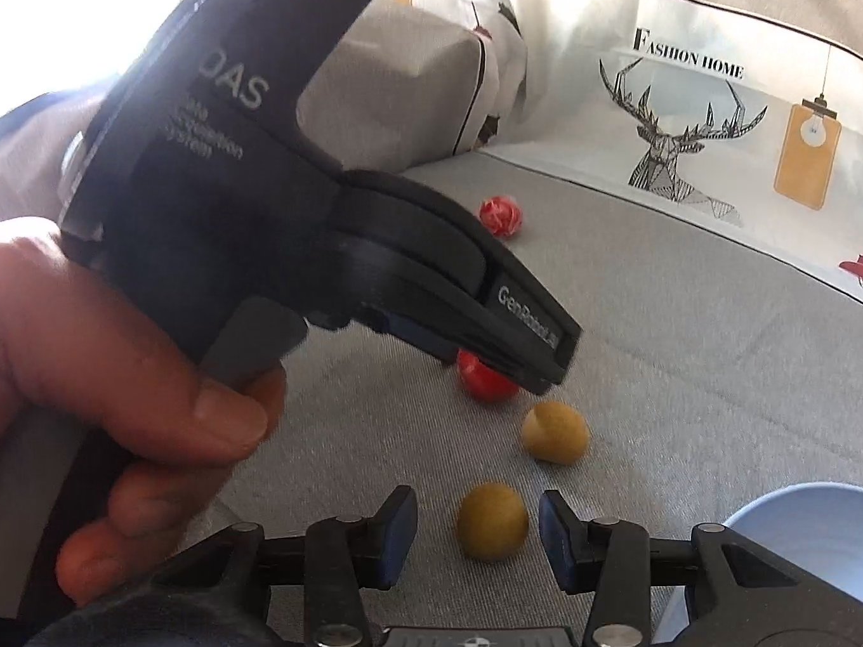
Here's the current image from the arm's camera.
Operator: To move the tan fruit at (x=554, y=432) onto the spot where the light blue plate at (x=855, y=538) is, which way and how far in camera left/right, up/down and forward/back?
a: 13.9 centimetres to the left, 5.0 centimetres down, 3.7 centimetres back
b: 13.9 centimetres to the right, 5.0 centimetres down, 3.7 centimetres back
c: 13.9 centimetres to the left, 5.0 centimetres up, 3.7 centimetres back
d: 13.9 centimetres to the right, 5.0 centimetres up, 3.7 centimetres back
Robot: b
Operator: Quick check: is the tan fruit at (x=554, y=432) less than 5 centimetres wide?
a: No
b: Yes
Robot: b
